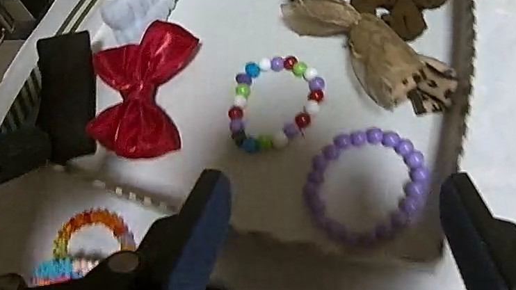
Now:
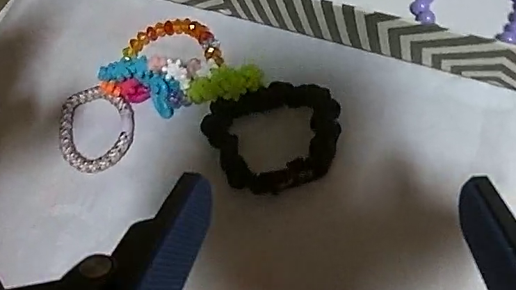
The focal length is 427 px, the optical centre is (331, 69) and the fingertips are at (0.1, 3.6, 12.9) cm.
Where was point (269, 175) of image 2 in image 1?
out of view
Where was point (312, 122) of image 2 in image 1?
out of view
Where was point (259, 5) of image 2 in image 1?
[161, 199]
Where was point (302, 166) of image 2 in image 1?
out of view
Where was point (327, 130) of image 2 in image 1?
out of view
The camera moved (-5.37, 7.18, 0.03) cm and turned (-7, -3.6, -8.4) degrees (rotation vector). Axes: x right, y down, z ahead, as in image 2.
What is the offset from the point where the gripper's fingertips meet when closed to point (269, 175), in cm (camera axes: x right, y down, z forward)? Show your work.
Same point in image 1: out of view, so can't triangulate
Estimated depth ≈ 18.7 cm
Right of the camera ≈ -2.8 cm
Down from the camera ≈ 4.8 cm
Offset = (right, down, depth) − fingertips = (-2.8, 4.8, 18.7) − (0.1, 3.6, 12.9) = (-2.9, 1.2, 5.8) cm
Is that point where the fingertips would close? no
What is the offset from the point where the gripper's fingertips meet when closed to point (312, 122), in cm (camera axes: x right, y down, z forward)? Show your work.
Same point in image 1: out of view, so can't triangulate
Estimated depth ≈ 19.3 cm
Right of the camera = (x − centre x) × depth ÷ focal length = (312 − 331) × 19.3 ÷ 427 = -0.9 cm
Down from the camera = (y − centre y) × depth ÷ focal length = (122 − 69) × 19.3 ÷ 427 = 2.4 cm
Offset = (right, down, depth) − fingertips = (-0.9, 2.4, 19.3) − (0.1, 3.6, 12.9) = (-1.0, -1.2, 6.4) cm
Is that point where the fingertips would close? no
